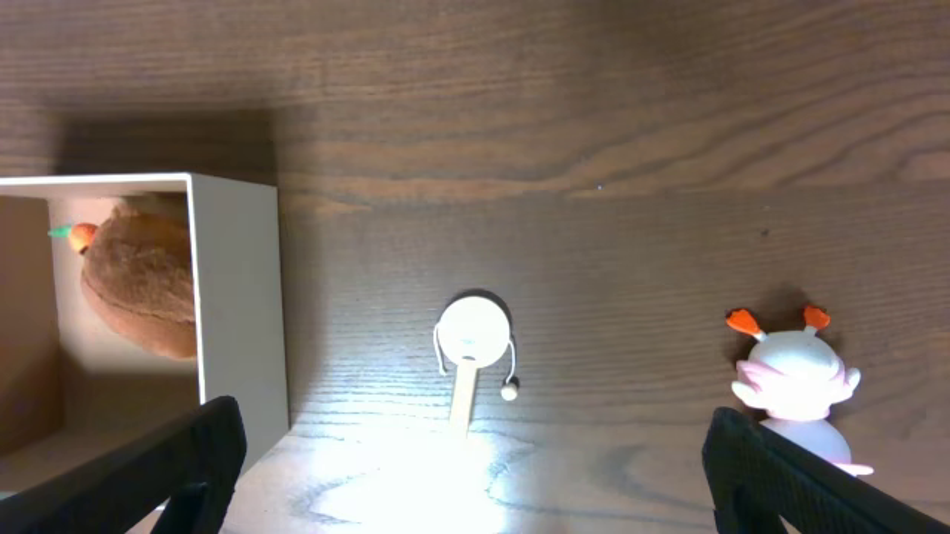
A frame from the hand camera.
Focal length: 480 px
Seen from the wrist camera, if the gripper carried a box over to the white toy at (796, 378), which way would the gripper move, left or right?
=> right
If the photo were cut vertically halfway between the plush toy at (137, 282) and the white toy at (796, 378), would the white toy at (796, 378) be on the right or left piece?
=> right
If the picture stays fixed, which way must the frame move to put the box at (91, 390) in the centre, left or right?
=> left
